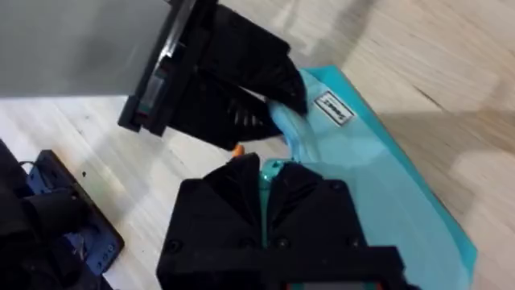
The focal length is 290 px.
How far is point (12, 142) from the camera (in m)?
0.490
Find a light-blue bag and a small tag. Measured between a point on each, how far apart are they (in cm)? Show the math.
Light-blue bag: pixel (342, 144), depth: about 22.4 cm
Small tag: pixel (330, 104), depth: about 24.2 cm
Offset across the image: about 3.3 cm
Depth offset = 24.2 - 22.4 = 1.8 cm
Distance = sqrt(offset across the image^2 + depth offset^2) = sqrt(3.3^2 + 1.8^2) = 3.8 cm
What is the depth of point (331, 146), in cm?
22.1
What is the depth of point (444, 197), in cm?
26.5
